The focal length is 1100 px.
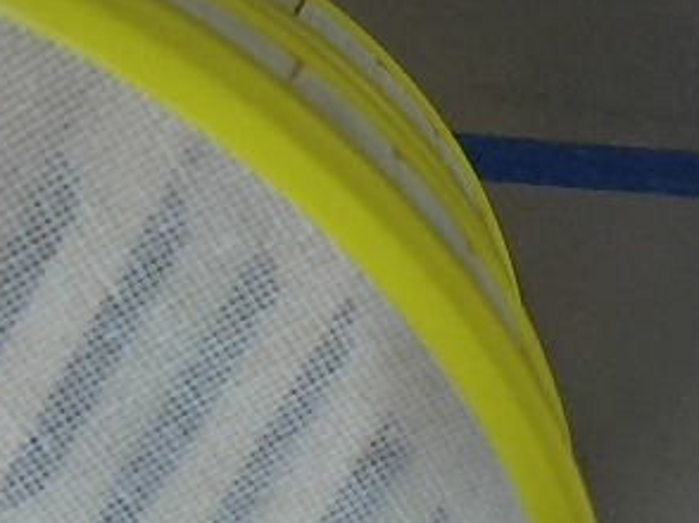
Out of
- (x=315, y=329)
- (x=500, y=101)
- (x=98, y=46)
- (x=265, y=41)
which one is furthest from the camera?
(x=500, y=101)

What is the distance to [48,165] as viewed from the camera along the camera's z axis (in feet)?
0.49

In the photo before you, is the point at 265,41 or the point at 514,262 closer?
the point at 265,41

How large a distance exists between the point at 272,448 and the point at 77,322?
3.2cm

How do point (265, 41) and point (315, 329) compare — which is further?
point (315, 329)

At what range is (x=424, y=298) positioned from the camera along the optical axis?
0.389 ft

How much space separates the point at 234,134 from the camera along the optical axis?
11.3 centimetres

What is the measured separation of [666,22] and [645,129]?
0.075ft

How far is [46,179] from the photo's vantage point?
0.15 metres

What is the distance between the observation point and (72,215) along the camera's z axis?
150 millimetres

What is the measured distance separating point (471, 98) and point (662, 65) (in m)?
0.04

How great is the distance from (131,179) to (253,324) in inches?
0.98

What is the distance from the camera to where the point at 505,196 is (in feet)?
0.77

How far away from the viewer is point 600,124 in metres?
0.23

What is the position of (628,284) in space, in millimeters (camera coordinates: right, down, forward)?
(63, 5, 242)

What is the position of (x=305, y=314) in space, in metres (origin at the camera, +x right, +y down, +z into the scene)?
(-0.006, 0.007, 0.152)

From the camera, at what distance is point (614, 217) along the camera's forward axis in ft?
0.78

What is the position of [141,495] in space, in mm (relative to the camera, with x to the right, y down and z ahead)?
(-29, 34, 163)

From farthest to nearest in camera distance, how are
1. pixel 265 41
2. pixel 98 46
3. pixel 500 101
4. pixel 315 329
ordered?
pixel 500 101 → pixel 315 329 → pixel 265 41 → pixel 98 46

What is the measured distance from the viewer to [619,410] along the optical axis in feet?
0.82

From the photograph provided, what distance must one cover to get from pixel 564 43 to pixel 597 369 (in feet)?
0.24

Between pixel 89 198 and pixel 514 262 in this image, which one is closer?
pixel 89 198
